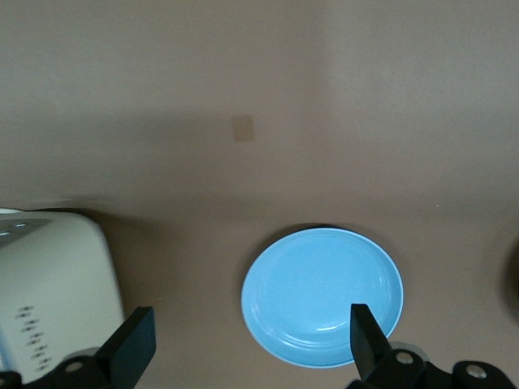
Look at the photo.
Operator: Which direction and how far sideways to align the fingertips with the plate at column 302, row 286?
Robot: right: 4.4 cm
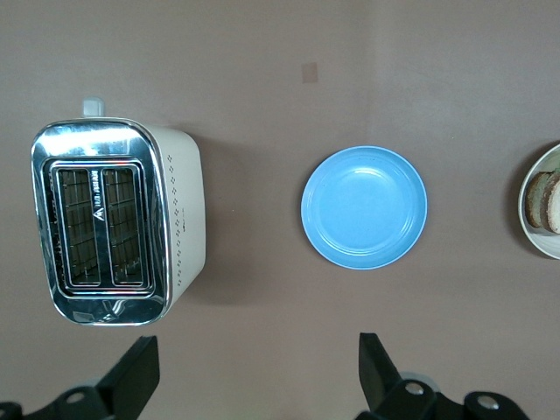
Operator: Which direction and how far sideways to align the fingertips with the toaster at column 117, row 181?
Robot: left: 18.5 cm
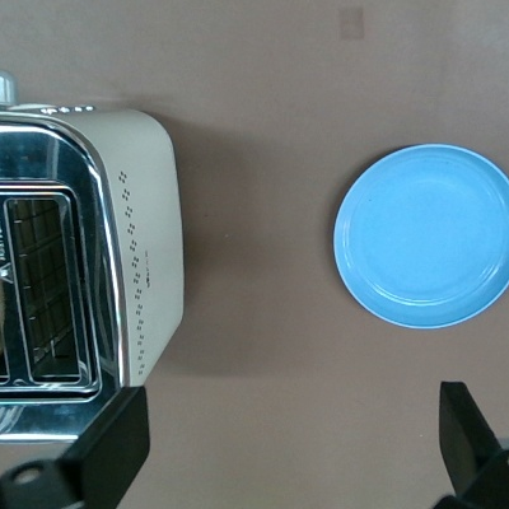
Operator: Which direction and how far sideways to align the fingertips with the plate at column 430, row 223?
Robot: right: 11.7 cm
